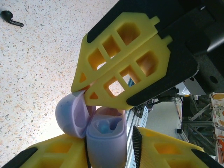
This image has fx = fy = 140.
<question>Now find how far the point at (122, 89) is from the lilac charging case at (105, 140).</question>
<answer>386 mm.</answer>
<question>Next: the point at (27, 71) or the lilac charging case at (105, 140), which is closer to the camera?</question>
<answer>The lilac charging case at (105, 140).</answer>
<question>Given the point at (122, 89) and the point at (34, 111), return the one farther from the camera.</question>
<answer>The point at (122, 89).</answer>
